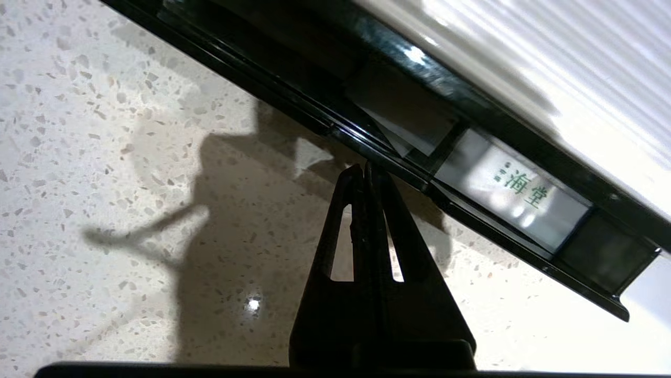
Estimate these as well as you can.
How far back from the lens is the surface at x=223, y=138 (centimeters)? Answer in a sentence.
The z-distance from the camera to the surface at x=223, y=138 is 15.6 centimeters.
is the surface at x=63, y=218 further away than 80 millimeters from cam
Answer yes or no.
yes
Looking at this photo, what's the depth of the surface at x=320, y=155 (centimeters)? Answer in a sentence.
From where the picture was taken, the surface at x=320, y=155 is about 15.9 centimeters away.
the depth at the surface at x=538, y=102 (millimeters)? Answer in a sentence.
Relative to the camera, the surface at x=538, y=102 sits at a depth of 91 millimeters.
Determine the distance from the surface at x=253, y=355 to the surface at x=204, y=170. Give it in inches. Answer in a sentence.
The real-world distance between the surface at x=253, y=355 and the surface at x=204, y=170 is approximately 4.2 inches.
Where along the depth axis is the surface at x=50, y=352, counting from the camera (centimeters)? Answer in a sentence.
Looking through the camera, the surface at x=50, y=352 is about 18.7 centimeters away.
